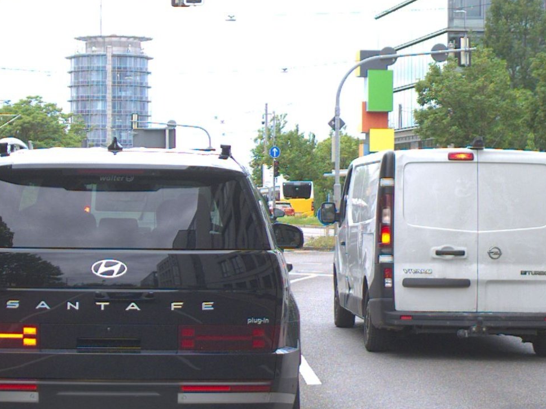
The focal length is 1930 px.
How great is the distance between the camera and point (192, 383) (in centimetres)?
876

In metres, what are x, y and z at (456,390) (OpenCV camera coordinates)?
(1.41, 1.42, 14.86)

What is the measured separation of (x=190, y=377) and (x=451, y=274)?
894 cm

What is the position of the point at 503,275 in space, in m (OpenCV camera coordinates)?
(2.07, 0.63, 17.36)

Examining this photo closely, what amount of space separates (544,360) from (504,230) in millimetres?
1311

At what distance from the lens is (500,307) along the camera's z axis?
17378 millimetres

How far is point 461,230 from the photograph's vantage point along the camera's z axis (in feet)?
57.1

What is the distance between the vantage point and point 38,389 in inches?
344

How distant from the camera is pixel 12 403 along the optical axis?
8711 millimetres

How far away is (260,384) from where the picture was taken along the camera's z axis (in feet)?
28.7

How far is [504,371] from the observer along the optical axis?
16447mm

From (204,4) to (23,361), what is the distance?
108ft

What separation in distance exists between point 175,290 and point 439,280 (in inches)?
348

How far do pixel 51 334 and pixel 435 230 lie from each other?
900cm

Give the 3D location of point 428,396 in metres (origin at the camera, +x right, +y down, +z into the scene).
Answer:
(1.17, 1.44, 14.56)

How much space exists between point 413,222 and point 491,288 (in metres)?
0.91

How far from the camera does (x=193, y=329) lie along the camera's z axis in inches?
347

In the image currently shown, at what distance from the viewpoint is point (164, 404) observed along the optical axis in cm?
885
